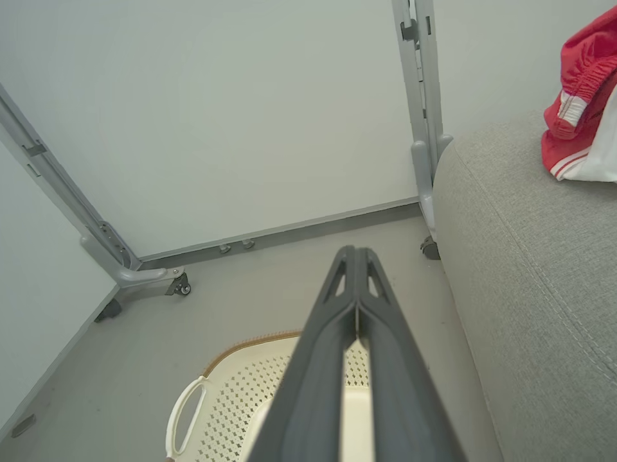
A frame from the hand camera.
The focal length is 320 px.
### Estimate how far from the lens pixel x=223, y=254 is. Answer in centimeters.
110.7 cm

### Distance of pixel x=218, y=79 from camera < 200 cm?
yes

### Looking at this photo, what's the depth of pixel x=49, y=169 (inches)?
35.7 in

